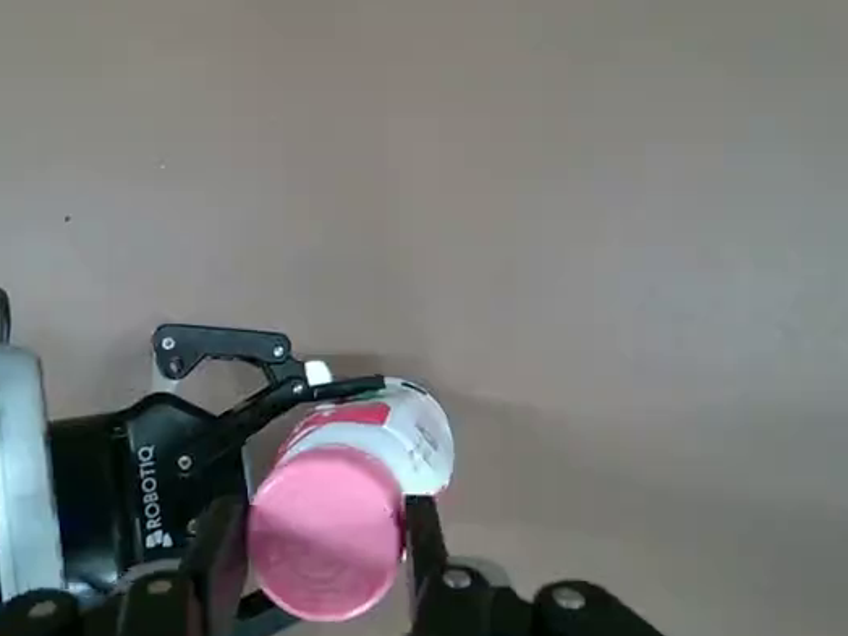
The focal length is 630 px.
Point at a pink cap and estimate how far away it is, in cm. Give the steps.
Position in the image: (326, 536)
Edge pixels: (325, 447), (325, 620)
Size in pixels = 620 - 447 = 173 px
Physical size: about 4.1 cm
Distance from the camera = focal length * physical size / size in pixels = 630 * 4.1 / 173 = 14.9 cm
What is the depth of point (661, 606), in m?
0.324
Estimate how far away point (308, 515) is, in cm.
15.1
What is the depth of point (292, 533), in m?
0.151
